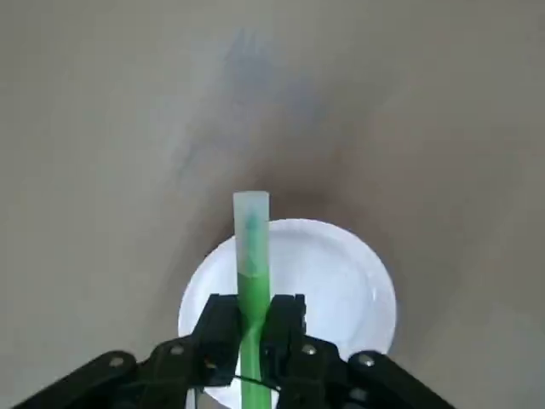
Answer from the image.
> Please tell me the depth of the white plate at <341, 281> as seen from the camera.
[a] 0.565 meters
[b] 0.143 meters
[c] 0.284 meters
[c]
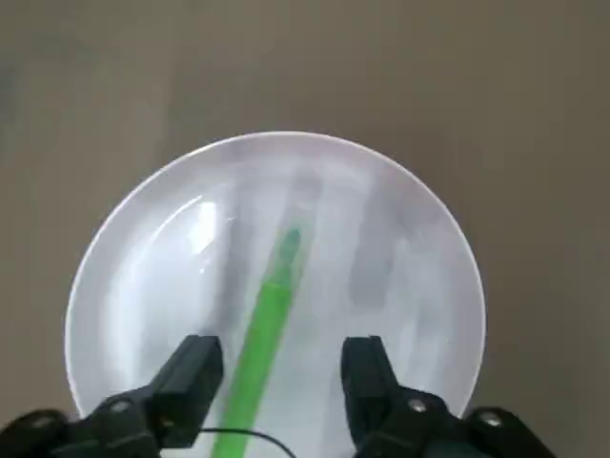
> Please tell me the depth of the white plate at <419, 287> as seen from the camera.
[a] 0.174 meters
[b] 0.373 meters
[a]
